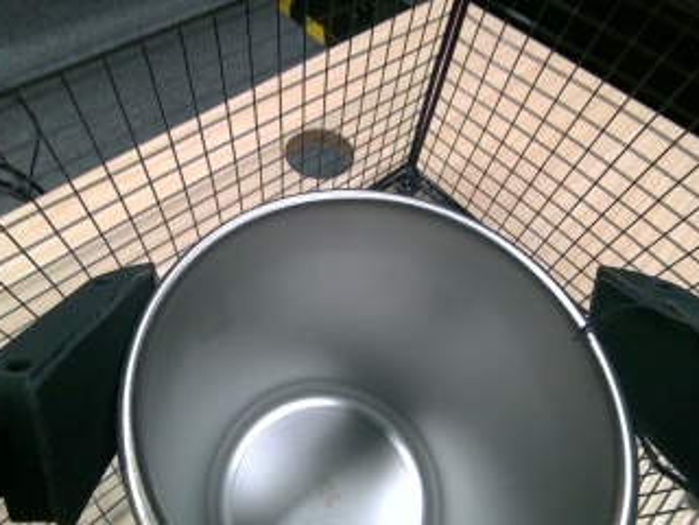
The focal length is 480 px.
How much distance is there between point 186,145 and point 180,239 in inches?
3.23

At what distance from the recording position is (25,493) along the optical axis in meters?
0.06

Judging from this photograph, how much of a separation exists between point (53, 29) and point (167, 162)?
145.6 centimetres

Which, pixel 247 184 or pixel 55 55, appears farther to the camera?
pixel 55 55

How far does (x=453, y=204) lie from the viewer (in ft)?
1.05

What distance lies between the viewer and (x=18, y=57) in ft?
4.30

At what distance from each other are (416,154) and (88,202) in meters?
0.22

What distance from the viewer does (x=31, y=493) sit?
6.0cm

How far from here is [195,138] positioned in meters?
0.34

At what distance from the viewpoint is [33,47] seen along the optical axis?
134.2 centimetres

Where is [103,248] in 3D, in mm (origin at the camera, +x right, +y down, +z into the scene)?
(-150, -9, 284)

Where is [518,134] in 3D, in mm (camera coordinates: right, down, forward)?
(130, -99, 370)

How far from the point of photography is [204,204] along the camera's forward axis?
0.31 metres

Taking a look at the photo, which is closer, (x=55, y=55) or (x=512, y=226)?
(x=512, y=226)

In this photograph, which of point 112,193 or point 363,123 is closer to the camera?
point 112,193

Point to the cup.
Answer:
(372, 362)

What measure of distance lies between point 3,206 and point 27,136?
195 millimetres

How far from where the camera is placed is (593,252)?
31.2cm
